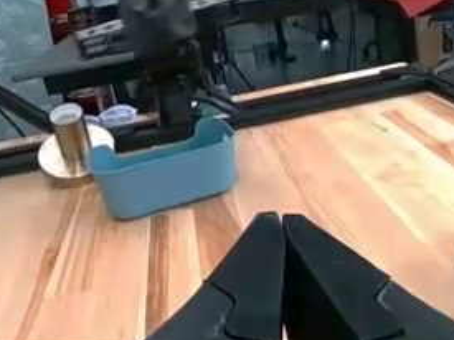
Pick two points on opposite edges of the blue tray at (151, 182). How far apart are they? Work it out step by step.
Actual size ~ 13.8 cm
Opposite edges: (100, 187), (234, 151)
Apparent size = sqrt((234 - 100)**2 + (187 - 151)**2) = 139 px
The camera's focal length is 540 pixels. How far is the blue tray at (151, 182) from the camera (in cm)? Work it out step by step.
Distance = focal length * actual size / apparent size = 540 * 13.8 / 139 = 53.6 cm
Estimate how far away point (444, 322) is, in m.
0.064
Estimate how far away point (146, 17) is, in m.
0.542
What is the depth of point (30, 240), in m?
0.545
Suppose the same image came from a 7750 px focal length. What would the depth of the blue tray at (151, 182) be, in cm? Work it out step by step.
Distance = focal length * actual size / apparent size = 7750 * 13.8 / 139 = 769.4 cm
